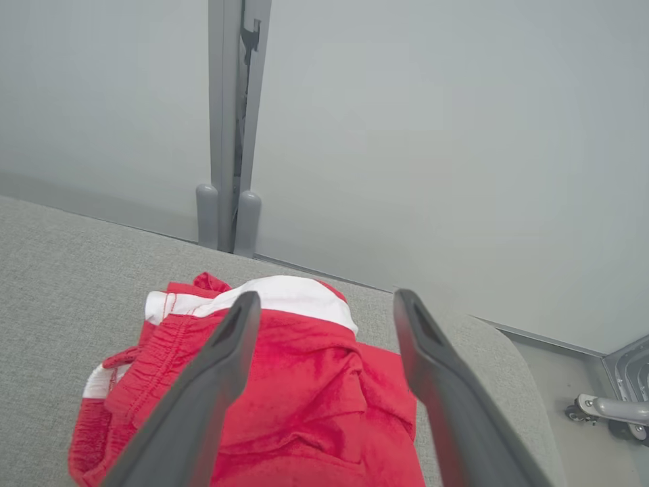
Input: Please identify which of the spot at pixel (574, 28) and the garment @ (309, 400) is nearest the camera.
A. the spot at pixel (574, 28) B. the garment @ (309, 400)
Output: B. the garment @ (309, 400)
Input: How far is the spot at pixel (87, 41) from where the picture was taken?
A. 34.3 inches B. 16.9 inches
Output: B. 16.9 inches
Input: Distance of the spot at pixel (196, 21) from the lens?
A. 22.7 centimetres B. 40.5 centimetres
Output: B. 40.5 centimetres
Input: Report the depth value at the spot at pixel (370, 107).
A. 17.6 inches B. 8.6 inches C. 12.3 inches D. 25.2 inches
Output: A. 17.6 inches
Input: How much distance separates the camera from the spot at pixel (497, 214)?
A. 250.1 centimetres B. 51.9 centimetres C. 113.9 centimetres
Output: B. 51.9 centimetres
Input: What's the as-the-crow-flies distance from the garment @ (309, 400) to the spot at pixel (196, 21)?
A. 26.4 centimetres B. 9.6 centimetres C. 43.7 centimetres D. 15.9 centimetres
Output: C. 43.7 centimetres
